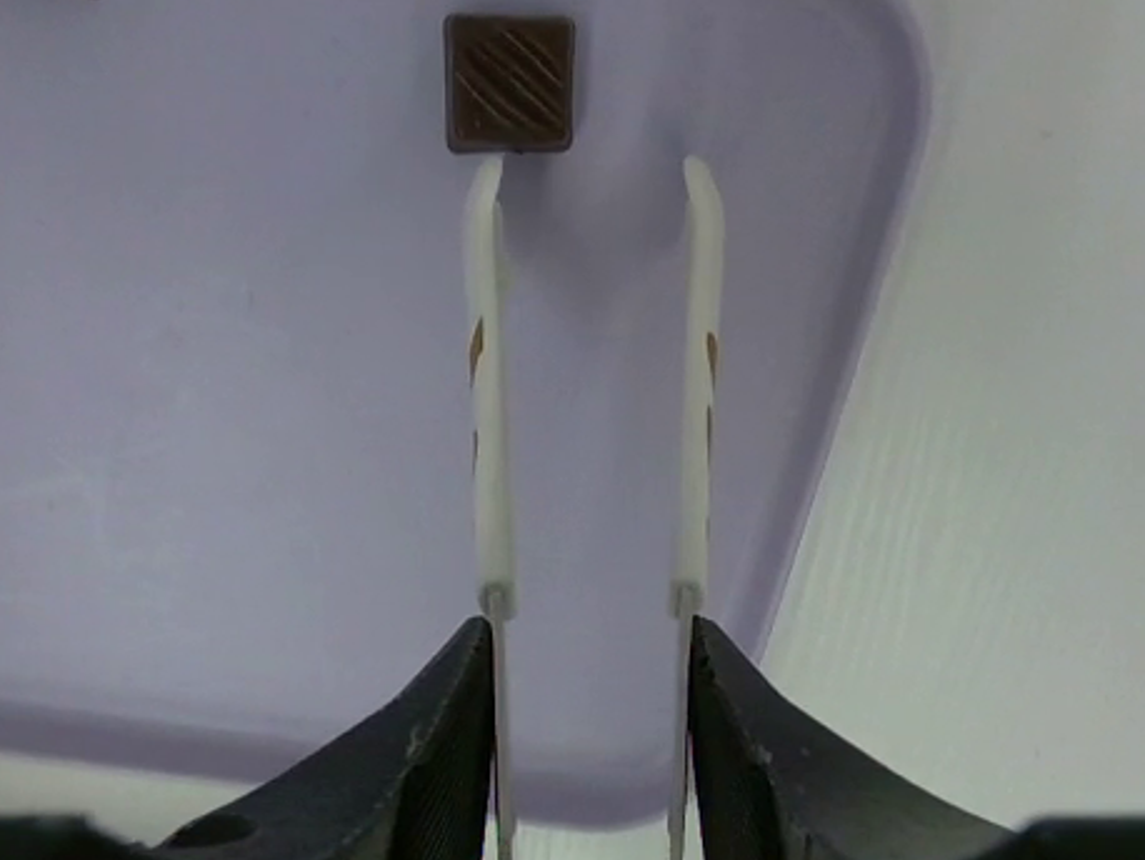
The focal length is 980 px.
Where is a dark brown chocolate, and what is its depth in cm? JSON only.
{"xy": [508, 63], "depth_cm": 19.2}
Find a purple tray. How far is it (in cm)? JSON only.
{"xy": [136, 246], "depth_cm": 21.2}
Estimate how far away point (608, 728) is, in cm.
26.9
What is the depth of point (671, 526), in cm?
24.8
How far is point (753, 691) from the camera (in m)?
0.112
